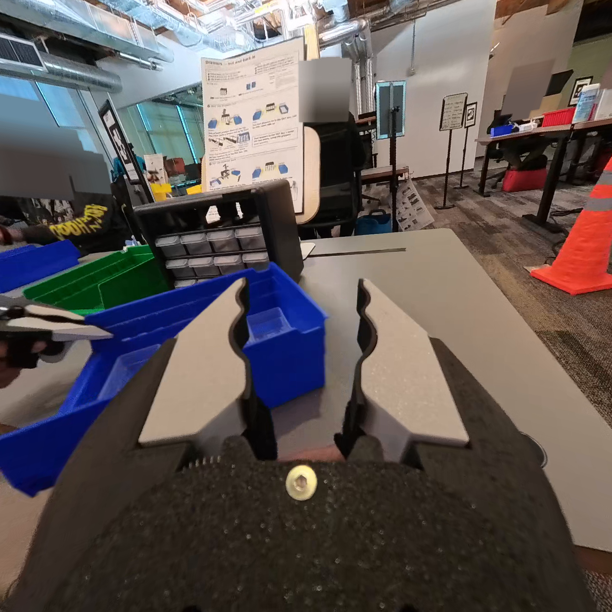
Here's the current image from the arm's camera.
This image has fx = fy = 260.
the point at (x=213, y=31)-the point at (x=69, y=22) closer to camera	The point at (x=69, y=22)
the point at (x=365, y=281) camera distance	0.13m
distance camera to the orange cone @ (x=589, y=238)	1.34m
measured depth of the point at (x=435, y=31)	4.56m
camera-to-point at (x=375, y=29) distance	4.59m
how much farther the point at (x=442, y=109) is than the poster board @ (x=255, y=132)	2.31m
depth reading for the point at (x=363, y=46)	4.59m
